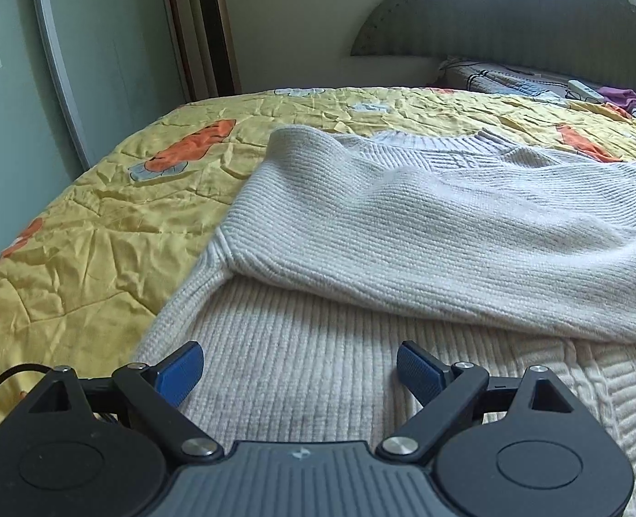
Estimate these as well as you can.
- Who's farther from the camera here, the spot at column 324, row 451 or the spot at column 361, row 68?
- The spot at column 361, row 68.
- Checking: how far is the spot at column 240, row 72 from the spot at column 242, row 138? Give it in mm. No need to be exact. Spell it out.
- One thousand ninety-four millimetres.
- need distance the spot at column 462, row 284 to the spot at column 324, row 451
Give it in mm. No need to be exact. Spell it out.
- One hundred forty-two millimetres.
